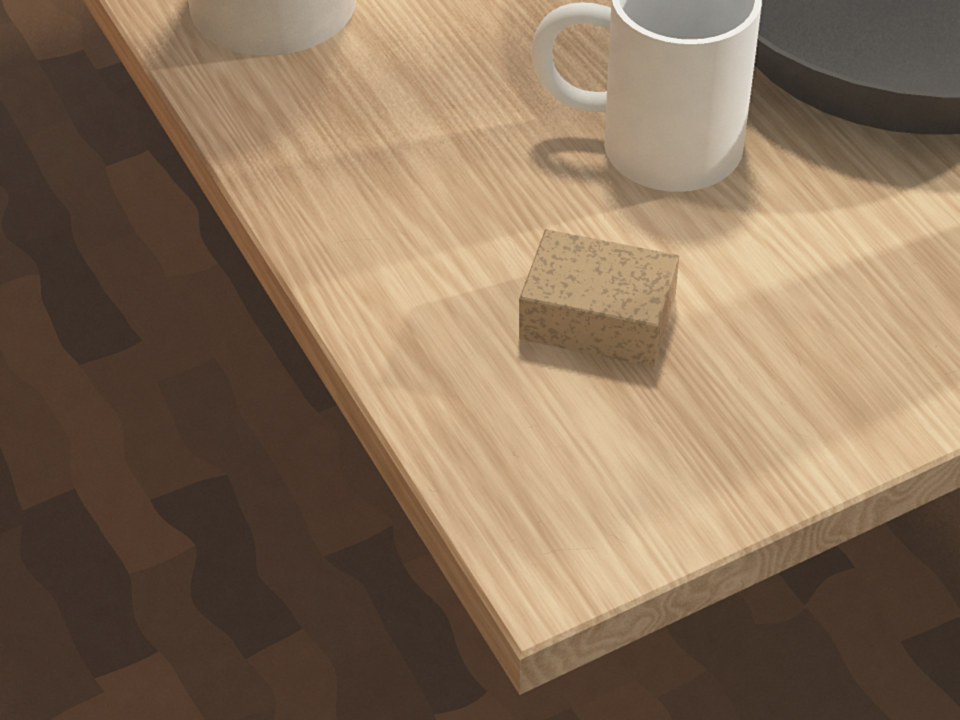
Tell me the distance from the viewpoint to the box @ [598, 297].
From where the picture was taken, the box @ [598, 297] is about 0.831 meters away.
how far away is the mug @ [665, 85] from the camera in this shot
The z-distance from the camera to the mug @ [665, 85] is 0.866 meters.
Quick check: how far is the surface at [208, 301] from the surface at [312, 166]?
The surface at [312, 166] lies at a distance from the surface at [208, 301] of about 0.982 meters.
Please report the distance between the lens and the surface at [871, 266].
Looking through the camera, the surface at [871, 266] is about 0.881 meters away.
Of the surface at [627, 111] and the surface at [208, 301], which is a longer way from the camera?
Comparing how far the surface at [627, 111] and the surface at [208, 301] are from the camera, the farther is the surface at [208, 301].
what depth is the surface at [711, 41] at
The estimated depth of the surface at [711, 41] from the camera is 0.847 meters.
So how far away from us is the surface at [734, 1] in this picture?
Relative to the camera, the surface at [734, 1] sits at a depth of 0.894 meters.
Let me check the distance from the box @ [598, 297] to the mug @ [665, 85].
Measured in 3D, the distance from the box @ [598, 297] to the mug @ [665, 85] is 0.108 meters.
